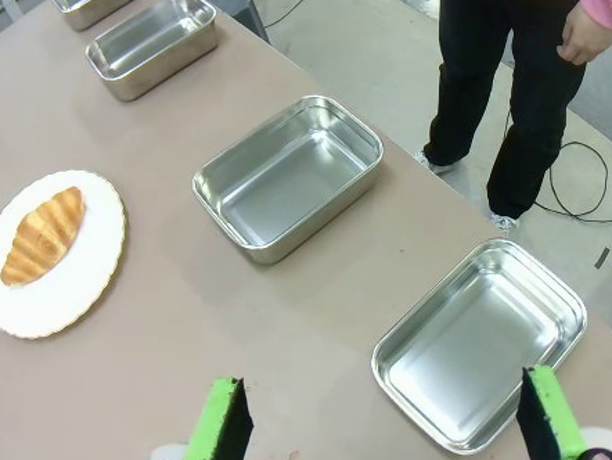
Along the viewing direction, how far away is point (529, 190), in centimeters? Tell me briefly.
Estimated at 130.3 cm.
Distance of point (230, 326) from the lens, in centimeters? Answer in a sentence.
Its depth is about 49.7 cm.
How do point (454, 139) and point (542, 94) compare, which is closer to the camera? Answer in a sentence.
Point (542, 94) is in front.
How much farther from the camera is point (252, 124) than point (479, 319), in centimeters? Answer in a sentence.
That's about 15.8 cm.
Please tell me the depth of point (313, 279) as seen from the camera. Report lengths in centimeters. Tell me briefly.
Roughly 51.0 cm from the viewpoint.
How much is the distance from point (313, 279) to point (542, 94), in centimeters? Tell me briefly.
About 76.2 cm apart.
